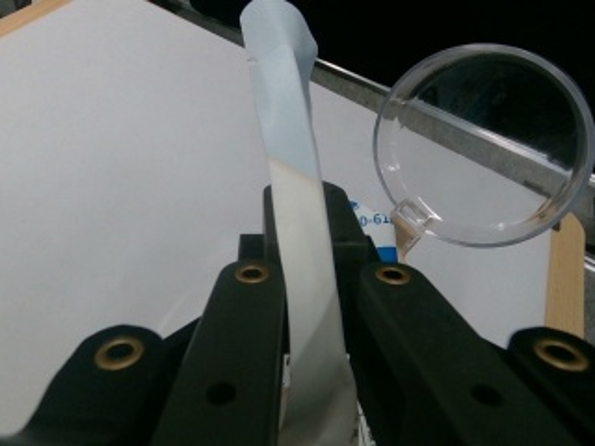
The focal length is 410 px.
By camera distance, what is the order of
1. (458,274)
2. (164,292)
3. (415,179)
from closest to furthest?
1. (415,179)
2. (164,292)
3. (458,274)

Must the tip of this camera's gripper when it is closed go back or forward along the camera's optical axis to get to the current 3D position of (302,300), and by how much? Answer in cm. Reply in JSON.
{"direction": "back", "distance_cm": 2.7}

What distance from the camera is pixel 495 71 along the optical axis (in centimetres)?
15.1

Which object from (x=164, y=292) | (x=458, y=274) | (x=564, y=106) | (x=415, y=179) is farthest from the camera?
(x=458, y=274)

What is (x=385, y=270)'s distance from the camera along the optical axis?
81 mm

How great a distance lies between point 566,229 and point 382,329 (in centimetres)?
40.1

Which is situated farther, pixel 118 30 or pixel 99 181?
pixel 118 30

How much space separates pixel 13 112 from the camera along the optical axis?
298 mm

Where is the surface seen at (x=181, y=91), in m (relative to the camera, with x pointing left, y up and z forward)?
(0.104, 0.117, 0.354)

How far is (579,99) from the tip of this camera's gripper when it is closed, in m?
0.103

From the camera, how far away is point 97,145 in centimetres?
29.9

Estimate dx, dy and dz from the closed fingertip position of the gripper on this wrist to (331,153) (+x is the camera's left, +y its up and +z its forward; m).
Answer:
(-0.031, 0.056, 0.249)

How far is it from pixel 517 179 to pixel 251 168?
0.665ft

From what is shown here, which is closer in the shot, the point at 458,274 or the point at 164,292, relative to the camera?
the point at 164,292

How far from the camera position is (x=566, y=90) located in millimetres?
136

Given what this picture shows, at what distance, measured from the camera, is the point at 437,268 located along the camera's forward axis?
0.313m

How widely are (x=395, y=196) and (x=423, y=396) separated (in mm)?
137

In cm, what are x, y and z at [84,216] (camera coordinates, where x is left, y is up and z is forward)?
(14.4, 0.4, 26.5)

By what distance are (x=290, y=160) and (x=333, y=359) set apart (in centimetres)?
4.3

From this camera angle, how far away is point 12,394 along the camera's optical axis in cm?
20.0

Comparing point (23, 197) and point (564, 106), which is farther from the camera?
point (23, 197)

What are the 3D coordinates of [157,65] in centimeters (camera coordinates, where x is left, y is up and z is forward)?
(13.0, 14.5, 36.5)

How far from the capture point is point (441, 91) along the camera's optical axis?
6.54 inches

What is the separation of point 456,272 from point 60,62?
0.374 m

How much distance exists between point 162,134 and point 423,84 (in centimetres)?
22.3

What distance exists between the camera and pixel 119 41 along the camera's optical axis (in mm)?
372

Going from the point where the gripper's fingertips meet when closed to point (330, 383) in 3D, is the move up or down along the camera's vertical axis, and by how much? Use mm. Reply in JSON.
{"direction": "down", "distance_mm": 36}
